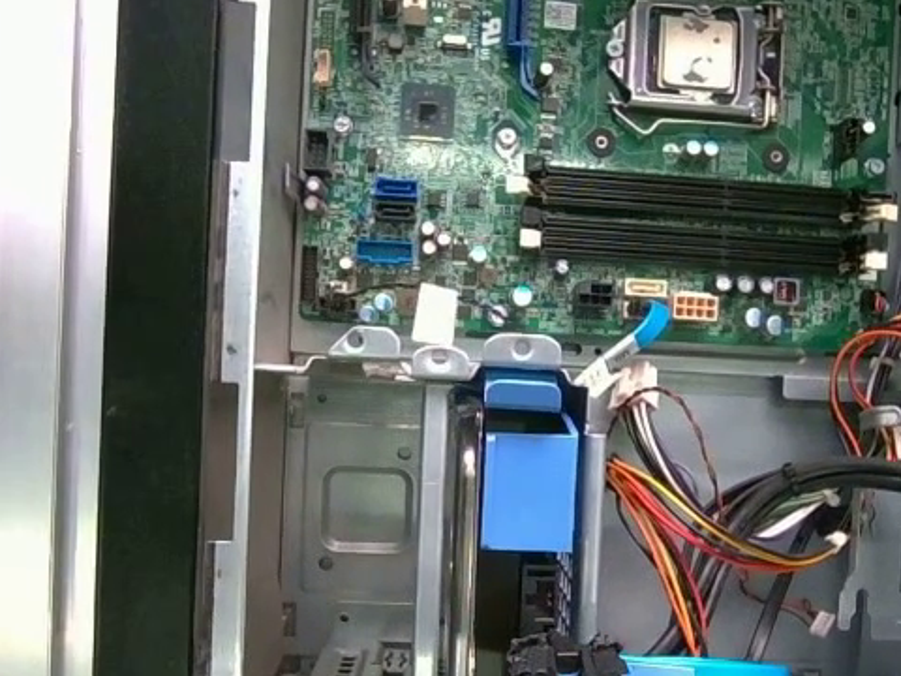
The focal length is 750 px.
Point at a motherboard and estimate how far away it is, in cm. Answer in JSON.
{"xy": [571, 132], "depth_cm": 30.5}
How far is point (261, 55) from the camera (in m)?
0.149
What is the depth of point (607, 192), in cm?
30.1
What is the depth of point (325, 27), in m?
0.295
